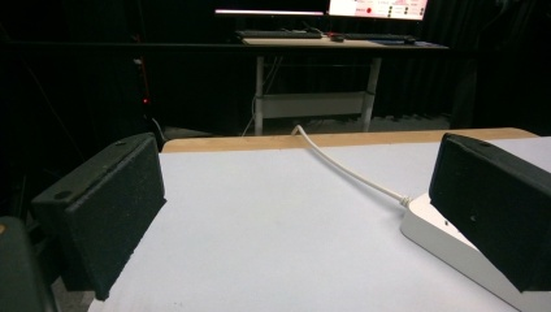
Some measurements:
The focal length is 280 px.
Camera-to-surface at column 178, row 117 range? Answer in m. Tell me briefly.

Somewhere near 2.01 m.

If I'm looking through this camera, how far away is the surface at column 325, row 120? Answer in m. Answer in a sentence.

It's roughly 2.50 m from the lens.

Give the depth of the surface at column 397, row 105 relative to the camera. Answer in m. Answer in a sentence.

It's roughly 2.69 m from the lens.

